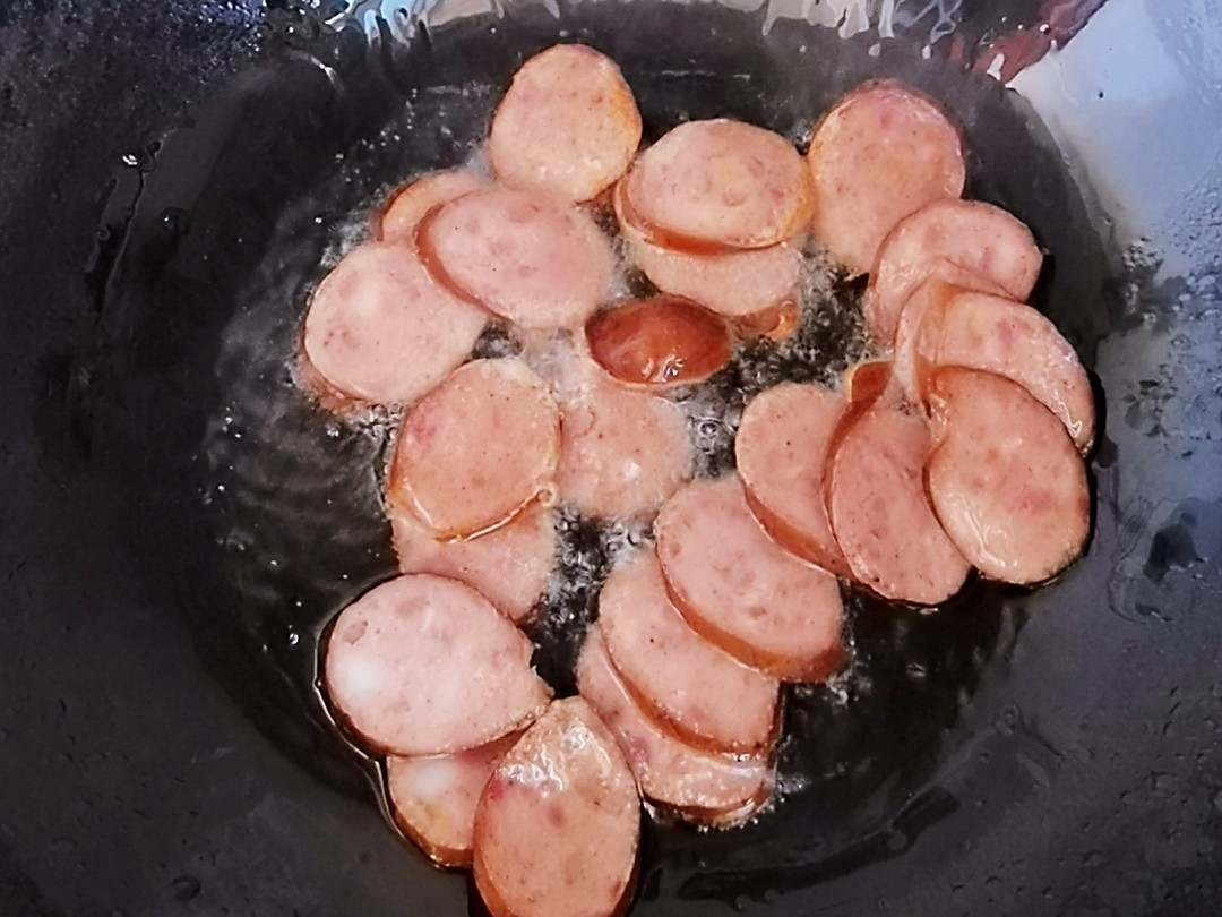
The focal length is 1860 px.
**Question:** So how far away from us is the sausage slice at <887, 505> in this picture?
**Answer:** approximately 34.1 cm

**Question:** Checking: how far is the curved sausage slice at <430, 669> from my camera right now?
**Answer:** approximately 33.8 cm

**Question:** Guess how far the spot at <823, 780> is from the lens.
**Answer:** approximately 34.2 cm

